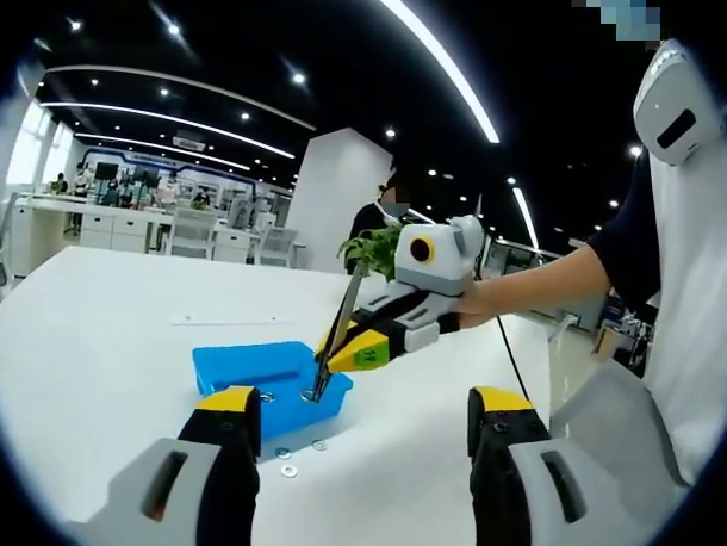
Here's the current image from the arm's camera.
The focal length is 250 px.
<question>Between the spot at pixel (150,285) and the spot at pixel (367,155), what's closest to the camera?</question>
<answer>The spot at pixel (150,285)</answer>
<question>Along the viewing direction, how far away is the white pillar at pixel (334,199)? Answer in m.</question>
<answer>3.37 m</answer>
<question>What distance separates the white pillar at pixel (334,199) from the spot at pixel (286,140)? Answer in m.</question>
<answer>2.31 m</answer>
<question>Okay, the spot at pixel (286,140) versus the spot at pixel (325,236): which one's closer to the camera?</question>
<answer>The spot at pixel (325,236)</answer>
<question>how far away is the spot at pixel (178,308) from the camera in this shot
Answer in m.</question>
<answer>0.42 m</answer>
